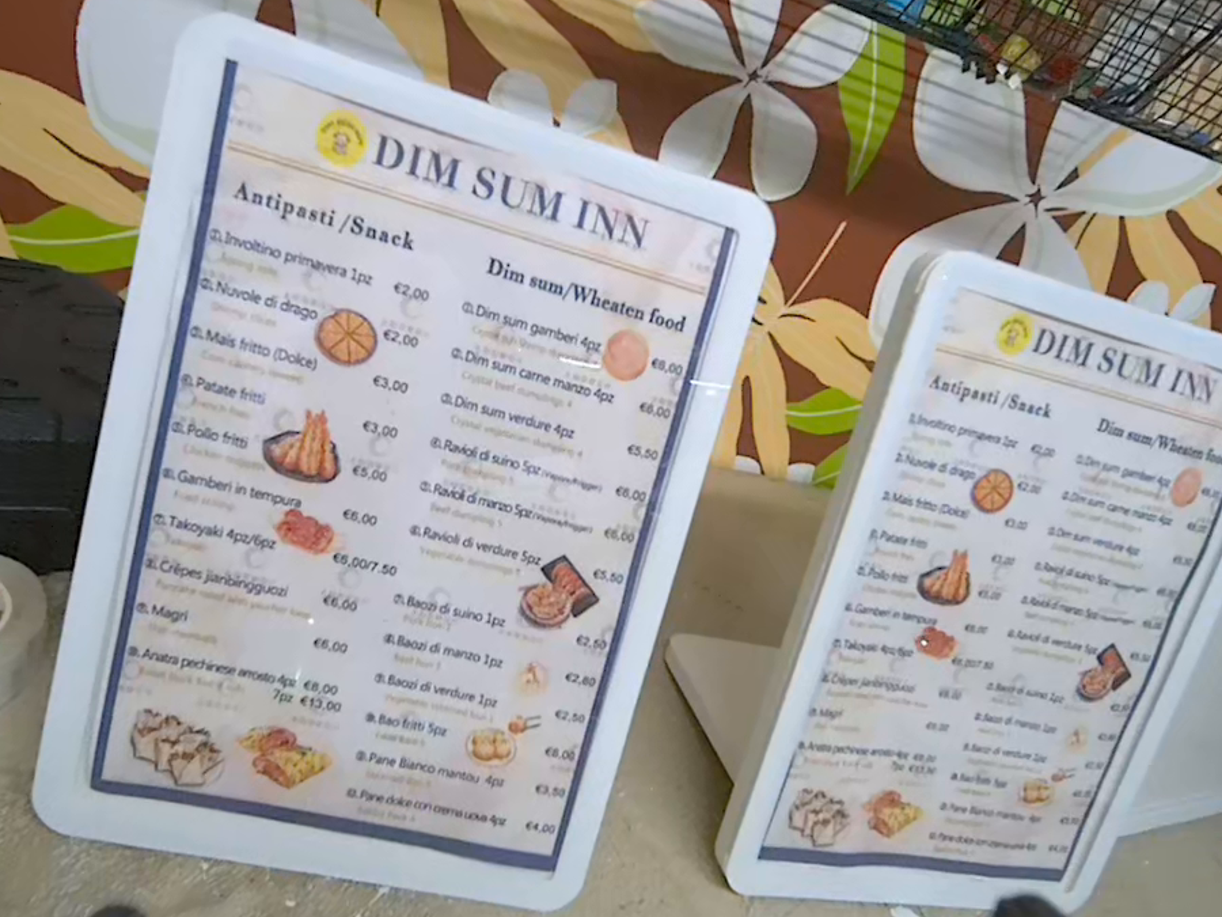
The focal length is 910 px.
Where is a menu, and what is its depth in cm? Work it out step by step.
Position in the image: (1032, 565)
Edge pixels: (937, 869), (1108, 335)
Apparent size = √((1108 - 937)² + (869 - 335)²) = 561 px
True size ≈ 19.4 cm
Depth = focal length × true size / apparent size = 910 × 19.4 / 561 = 31.5 cm
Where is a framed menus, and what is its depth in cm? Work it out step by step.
Position in the image: (435, 322)
Edge pixels: (312, 873), (484, 105)
Apparent size = √((484 - 312)² + (873 - 105)²) = 787 px
True size ≈ 22.0 cm
Depth = focal length × true size / apparent size = 910 × 22.0 / 787 = 25.4 cm
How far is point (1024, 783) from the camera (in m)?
0.34
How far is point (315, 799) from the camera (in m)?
0.28
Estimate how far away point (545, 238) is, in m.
0.26
